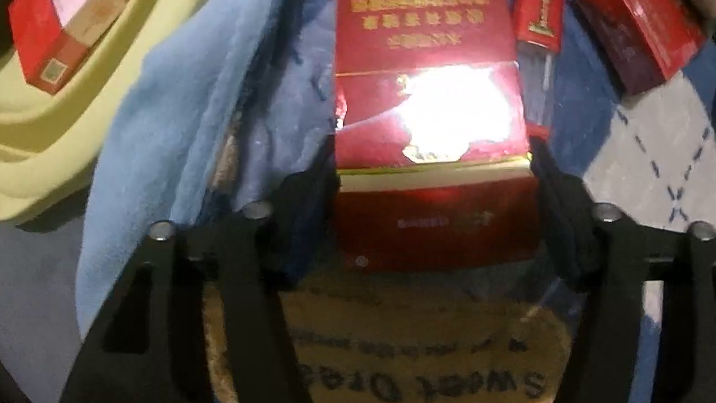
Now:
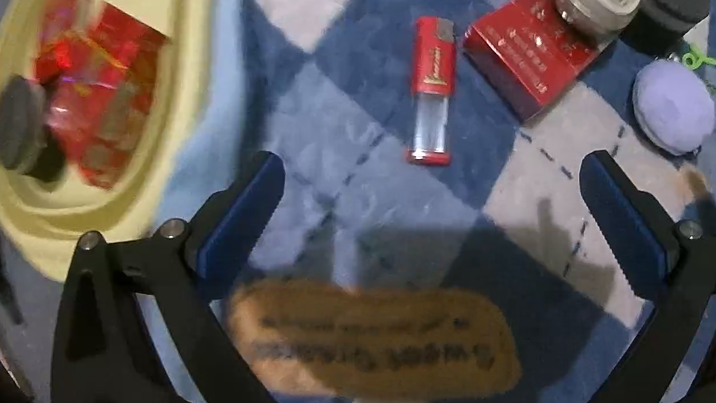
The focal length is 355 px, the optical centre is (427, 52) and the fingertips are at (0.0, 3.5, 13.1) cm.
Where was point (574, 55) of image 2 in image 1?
[690, 33]
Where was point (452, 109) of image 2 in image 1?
[555, 69]
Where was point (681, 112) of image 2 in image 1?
out of view
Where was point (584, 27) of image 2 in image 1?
[705, 4]
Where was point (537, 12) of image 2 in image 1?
out of view
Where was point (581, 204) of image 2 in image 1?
[664, 209]
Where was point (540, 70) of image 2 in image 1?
[663, 38]
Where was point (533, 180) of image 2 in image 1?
[624, 171]
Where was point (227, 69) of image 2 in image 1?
out of view
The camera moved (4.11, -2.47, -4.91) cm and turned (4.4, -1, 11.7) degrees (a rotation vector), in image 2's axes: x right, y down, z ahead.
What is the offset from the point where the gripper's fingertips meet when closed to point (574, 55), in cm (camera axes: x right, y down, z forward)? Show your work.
Match in image 1: (690, 33)
Lens distortion: too large to triangulate
Depth: about 17.8 cm
Right of the camera: about 7.8 cm
Down from the camera: about 0.2 cm
From the fingertips = (right, down, depth) - fingertips = (7.8, 0.2, 17.8) - (0.0, 3.5, 13.1) = (7.8, -3.3, 4.7) cm
Between the fingers? no
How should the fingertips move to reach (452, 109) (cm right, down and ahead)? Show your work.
Match in image 1: (555, 69)
Lens distortion: small
Without the rotation = (555, 69) rotated by (-4.4, 1, -11.7) degrees = (566, 69)
Parallax in x = 566 - 452 = 114 px
Pixels from centre = 566 - 427 = 139 px
Depth = (focal length * move right - pixels from centre * move ahead) / parallax = (355 * 4.11 - 139 * (-4.91)) / 114 = (1459.05 - (-682.49)) / 114 = 2141.54 / 114 = 18.8 cm
Right of the camera = (x - centre x) * depth / focal length = (452 - 427) * 18.8 / 355 = 1.3 cm
Down from the camera = (y - centre y) * depth / focal length = (109 - 52) * 18.8 / 355 = 3.0 cm
From the fingertips = (right, down, depth) - fingertips = (1.3, 3.0, 18.8) - (0.0, 3.5, 13.1) = (1.3, -0.5, 5.7) cm
Between the fingers? no
